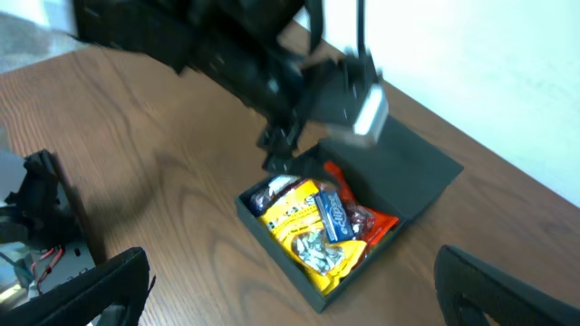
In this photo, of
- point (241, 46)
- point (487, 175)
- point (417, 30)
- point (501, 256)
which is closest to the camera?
point (241, 46)

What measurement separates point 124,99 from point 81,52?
25.8cm

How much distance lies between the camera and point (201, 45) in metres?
0.229

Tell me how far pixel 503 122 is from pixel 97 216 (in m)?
0.797

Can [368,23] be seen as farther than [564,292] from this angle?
Yes

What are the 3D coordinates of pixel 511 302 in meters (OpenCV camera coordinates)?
(0.049, 0.031, 0.063)

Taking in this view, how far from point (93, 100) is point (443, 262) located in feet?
2.619

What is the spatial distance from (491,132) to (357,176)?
0.354 meters

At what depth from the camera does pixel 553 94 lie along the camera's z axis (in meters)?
0.511

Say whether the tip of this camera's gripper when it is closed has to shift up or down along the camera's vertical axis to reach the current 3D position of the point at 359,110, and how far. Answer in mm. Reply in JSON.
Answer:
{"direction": "up", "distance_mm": 75}

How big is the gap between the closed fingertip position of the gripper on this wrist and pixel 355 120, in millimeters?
162

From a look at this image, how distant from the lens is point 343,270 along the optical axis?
414mm

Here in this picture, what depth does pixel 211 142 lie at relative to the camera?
620mm

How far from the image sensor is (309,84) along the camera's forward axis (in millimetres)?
277

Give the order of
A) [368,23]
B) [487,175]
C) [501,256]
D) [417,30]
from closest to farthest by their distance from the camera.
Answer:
[501,256] → [487,175] → [417,30] → [368,23]

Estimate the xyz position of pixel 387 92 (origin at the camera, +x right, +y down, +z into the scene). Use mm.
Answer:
(252, -173, 739)

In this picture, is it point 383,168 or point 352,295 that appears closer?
point 352,295

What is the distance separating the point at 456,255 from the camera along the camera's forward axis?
0.277ft

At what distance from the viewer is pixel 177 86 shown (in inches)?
28.56

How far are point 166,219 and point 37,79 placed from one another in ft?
1.825

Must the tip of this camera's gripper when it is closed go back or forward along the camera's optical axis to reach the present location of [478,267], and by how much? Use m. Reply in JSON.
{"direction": "back", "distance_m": 0.019}

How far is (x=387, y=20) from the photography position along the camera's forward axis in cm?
69.4

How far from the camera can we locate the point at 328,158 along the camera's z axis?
0.522 m

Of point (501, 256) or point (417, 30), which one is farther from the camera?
point (417, 30)

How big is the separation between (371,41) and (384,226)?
515mm

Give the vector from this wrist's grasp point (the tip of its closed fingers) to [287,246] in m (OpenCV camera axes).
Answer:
(0.001, 0.089, 0.331)

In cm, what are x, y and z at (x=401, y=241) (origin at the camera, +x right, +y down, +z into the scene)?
(19.6, 13.7, 50.2)
